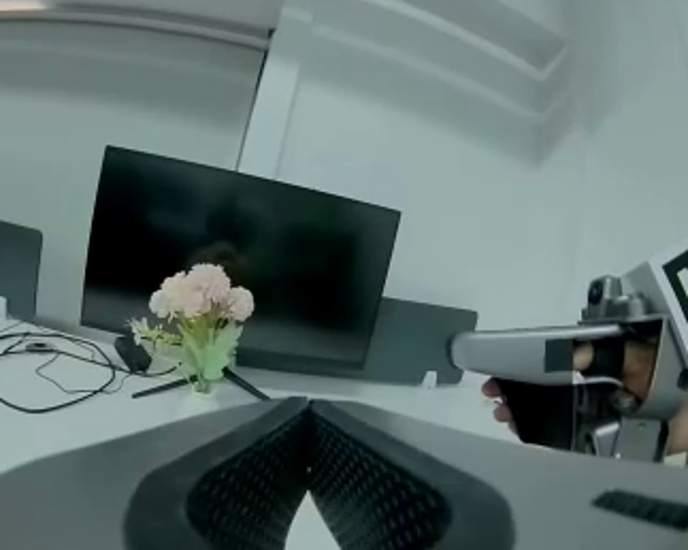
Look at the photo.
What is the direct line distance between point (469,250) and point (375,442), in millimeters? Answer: 1033 millimeters
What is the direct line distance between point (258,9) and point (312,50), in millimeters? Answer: 243 millimeters
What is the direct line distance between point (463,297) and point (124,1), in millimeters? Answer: 1525 millimeters
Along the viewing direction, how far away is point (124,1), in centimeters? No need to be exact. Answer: 70 centimeters
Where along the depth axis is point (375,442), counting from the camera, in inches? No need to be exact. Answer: 3 inches
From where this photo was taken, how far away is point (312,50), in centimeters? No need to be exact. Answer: 80 centimeters
